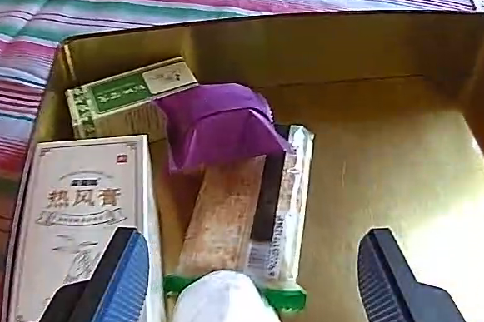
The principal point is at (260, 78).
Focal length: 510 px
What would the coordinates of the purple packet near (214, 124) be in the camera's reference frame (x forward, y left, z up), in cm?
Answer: (22.8, 1.7, -1.0)
